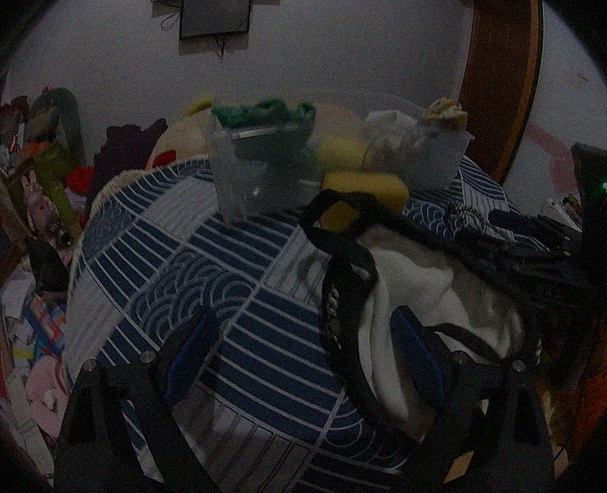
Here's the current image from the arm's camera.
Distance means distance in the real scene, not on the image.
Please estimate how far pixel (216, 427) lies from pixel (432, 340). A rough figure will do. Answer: about 11 centimeters
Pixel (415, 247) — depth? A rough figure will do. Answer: about 11 centimeters
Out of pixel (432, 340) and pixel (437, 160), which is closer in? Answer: pixel (432, 340)
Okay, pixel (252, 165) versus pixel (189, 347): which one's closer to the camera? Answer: pixel (189, 347)
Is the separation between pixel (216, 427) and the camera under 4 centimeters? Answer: no
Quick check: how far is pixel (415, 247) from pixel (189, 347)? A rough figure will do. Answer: about 12 centimeters
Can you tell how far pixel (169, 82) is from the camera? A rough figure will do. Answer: about 95 centimeters
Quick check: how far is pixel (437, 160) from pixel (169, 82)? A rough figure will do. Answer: about 149 centimeters
